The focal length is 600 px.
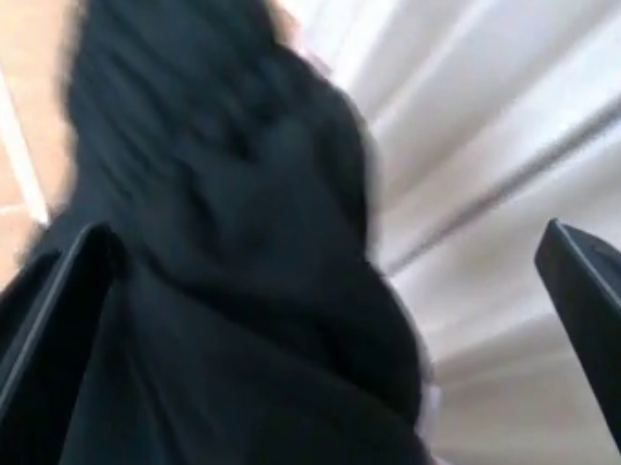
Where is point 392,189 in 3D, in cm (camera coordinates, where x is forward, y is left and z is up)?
(117.9, -16.1, 8.4)

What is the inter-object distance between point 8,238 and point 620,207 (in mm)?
985

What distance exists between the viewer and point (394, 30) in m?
1.002

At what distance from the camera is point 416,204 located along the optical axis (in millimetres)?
1118

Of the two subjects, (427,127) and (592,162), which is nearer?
(592,162)

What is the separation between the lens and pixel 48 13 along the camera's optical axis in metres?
1.222

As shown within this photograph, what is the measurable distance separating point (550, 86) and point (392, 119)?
38.0 cm

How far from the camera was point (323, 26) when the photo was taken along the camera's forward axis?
1218 mm

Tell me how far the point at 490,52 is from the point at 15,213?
0.860 meters

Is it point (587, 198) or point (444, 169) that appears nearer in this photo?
point (587, 198)

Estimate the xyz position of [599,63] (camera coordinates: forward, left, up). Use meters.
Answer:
(0.683, -0.323, 0.189)

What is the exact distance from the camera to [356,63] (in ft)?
3.743

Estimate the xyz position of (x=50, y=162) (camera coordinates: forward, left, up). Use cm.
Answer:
(113.7, 51.1, 13.9)

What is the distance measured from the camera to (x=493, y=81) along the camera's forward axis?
0.849 m

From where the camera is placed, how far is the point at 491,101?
864 mm

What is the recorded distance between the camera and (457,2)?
2.842 feet

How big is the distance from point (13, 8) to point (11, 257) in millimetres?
534

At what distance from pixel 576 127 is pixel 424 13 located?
1.050 ft

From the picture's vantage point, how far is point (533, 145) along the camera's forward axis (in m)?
0.806

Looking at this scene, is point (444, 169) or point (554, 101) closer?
point (554, 101)

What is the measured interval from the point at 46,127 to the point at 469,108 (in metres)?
0.797
